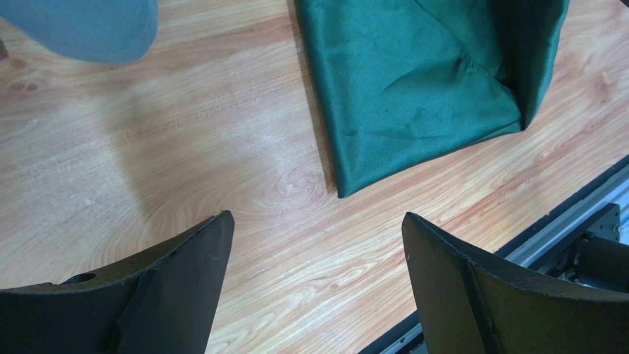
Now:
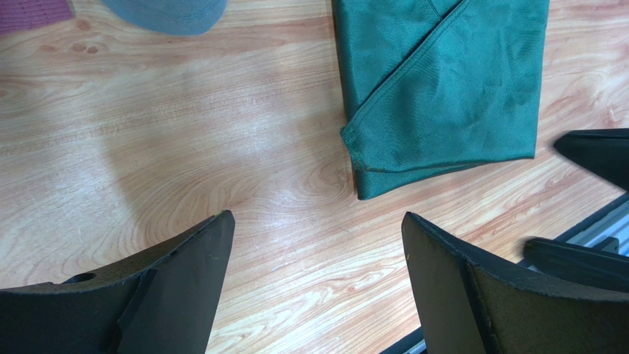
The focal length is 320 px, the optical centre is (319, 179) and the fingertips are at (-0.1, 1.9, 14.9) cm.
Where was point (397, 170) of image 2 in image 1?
[371, 166]
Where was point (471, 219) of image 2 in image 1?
[455, 203]
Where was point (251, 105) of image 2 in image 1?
[206, 120]
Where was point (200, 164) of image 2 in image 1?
[161, 185]
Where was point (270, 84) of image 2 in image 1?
[224, 96]
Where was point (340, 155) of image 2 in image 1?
[307, 157]
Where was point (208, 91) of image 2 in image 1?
[159, 112]
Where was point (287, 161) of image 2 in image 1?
[252, 171]
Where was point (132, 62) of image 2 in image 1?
[76, 94]
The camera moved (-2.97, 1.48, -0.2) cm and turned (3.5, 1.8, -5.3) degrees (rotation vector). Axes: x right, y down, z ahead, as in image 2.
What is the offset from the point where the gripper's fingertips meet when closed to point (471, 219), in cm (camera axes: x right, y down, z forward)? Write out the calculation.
Match in image 1: (455, 203)
Lens distortion: small
Corrected for the turn = (455, 203) rotated by (-3.5, -1.8, 5.3) degrees = (441, 234)
Parallax in x = 441 - 471 = -30 px
Pixels from centre = 441 - 319 = 122 px
Depth = (focal length * move right - pixels from centre * move ahead) / parallax = (320 * (-2.97) - 122 * (-0.2)) / (-30) = (-950.4 - (-24.4)) / (-30) = -926 / (-30) = 30.9 cm
Right of the camera = (x - centre x) * depth / focal length = (471 - 319) * 30.9 / 320 = 14.7 cm
Down from the camera = (y - centre y) * depth / focal length = (219 - 179) * 30.9 / 320 = 3.9 cm
From the fingertips = (right, down, depth) - fingertips = (14.7, 3.9, 30.9) - (-0.1, 1.9, 14.9) = (14.8, 2.0, 16.0) cm
Between the fingers? no
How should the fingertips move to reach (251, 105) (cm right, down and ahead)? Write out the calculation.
Match in image 1: (206, 120)
Lens distortion: small
Corrected for the turn = (206, 120) rotated by (-3.5, -1.8, 5.3) degrees = (201, 129)
Parallax in x = 201 - 251 = -50 px
Pixels from centre = 201 - 319 = -118 px
Depth = (focal length * move right - pixels from centre * move ahead) / parallax = (320 * (-2.97) - (-118) * (-0.2)) / (-50) = (-950.4 - 23.6) / (-50) = -974 / (-50) = 19.5 cm
Right of the camera = (x - centre x) * depth / focal length = (251 - 319) * 19.5 / 320 = -4.1 cm
Down from the camera = (y - centre y) * depth / focal length = (105 - 179) * 19.5 / 320 = -4.5 cm
From the fingertips = (right, down, depth) - fingertips = (-4.1, -4.5, 19.5) - (-0.1, 1.9, 14.9) = (-4.0, -6.4, 4.6) cm
Between the fingers? no
